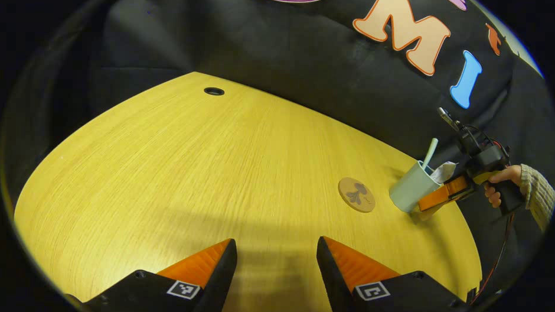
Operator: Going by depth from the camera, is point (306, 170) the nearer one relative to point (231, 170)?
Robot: Nope.
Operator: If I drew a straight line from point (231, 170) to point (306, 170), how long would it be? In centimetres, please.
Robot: The distance is about 13.0 cm.
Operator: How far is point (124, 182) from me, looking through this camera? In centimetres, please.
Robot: 16.1 cm.
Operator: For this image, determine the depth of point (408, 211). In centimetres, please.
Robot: Somewhere near 32.7 cm.
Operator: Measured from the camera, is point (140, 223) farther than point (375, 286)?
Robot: Yep.
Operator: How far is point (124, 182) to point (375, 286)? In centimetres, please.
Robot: It comes to 24.8 cm.
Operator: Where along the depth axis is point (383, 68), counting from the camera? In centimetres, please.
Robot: The camera is 46.2 cm from point (383, 68).
